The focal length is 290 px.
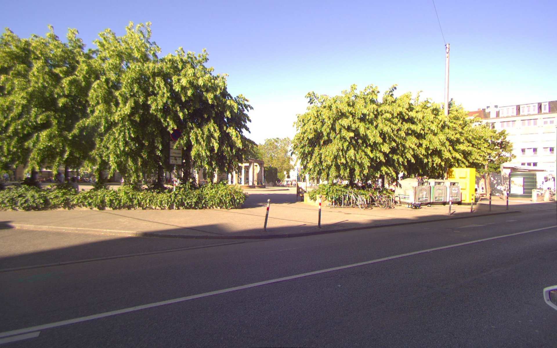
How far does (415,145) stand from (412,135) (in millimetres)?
640

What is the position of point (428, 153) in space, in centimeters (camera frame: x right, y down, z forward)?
(974, -144, 1888)

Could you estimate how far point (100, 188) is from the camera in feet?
41.8

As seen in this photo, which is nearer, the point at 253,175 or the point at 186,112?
the point at 186,112

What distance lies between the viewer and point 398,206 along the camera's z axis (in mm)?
15997

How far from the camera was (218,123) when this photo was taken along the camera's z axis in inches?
555

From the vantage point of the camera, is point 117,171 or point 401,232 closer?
point 401,232

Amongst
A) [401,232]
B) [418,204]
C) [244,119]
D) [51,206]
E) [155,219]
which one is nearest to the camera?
[401,232]

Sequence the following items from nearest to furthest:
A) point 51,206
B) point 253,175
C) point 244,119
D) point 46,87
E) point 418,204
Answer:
point 46,87 < point 51,206 < point 244,119 < point 418,204 < point 253,175

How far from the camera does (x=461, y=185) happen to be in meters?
19.6

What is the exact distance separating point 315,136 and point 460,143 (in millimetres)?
10288

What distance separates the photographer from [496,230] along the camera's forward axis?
9.00m

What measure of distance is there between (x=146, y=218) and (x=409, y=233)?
8753mm

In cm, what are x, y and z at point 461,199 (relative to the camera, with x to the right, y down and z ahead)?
(1244, 153, 1967)

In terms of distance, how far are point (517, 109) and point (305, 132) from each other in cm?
7491

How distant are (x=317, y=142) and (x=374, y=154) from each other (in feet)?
12.2

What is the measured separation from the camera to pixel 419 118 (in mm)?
17952

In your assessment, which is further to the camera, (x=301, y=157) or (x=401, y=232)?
(x=301, y=157)

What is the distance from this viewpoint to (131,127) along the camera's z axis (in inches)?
465

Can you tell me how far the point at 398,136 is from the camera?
1706 cm

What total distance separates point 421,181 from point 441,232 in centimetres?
962

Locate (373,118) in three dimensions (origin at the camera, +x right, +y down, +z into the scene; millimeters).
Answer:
(5377, -3213, 16587)

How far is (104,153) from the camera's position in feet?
39.0
